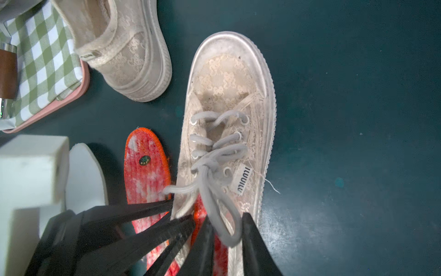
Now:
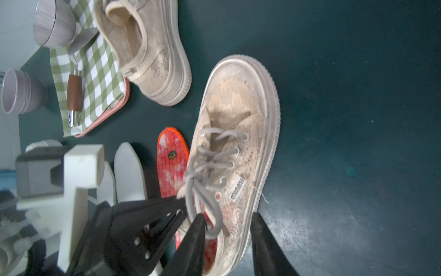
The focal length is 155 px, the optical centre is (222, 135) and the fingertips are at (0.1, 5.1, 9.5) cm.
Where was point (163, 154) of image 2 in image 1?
[133, 160]
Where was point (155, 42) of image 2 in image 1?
[128, 22]
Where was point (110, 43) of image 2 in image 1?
[63, 14]
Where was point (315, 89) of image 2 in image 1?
[308, 97]
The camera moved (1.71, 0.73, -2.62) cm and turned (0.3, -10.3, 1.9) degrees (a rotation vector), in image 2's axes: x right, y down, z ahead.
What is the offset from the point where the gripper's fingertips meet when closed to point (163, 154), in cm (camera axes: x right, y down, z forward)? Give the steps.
Match in image 1: (133, 160)
Lens distortion: small
Without the rotation = (133, 160) rotated by (-0.3, 10.3, -1.9) degrees = (168, 161)
Shift in y = 161 − 154 = 7 px, too small to triangulate
Depth by eye ≈ 26.9 cm
Right of the camera ≈ -10.2 cm
Down from the camera ≈ 3.1 cm
From the fingertips = (right, down, depth) − fingertips = (-10.2, 3.1, 26.9) − (0.1, 5.1, 9.5) = (-10.3, -2.0, 17.4) cm
Between the fingers? no
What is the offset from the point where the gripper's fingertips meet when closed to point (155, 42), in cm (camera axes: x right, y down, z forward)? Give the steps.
Match in image 1: (128, 22)
Lens distortion: small
Without the rotation = (128, 22) rotated by (-0.3, 10.3, -1.9) degrees = (160, 35)
Shift in y = 35 − 42 = -7 px, too small to triangulate
Depth by eye ≈ 20.3 cm
Right of the camera ≈ -8.9 cm
Down from the camera ≈ -11.4 cm
From the fingertips = (right, down, depth) − fingertips = (-8.9, -11.4, 20.3) − (0.1, 5.1, 9.5) = (-9.0, -16.5, 10.8) cm
Between the fingers? no
